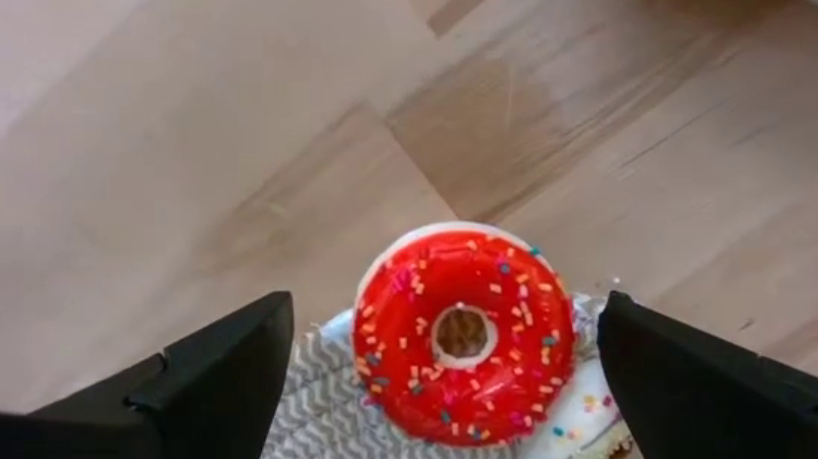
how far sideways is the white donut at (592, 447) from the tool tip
Right: 2.8 cm
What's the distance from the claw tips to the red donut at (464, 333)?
1.3 cm
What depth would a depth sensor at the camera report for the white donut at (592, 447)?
10.0 cm
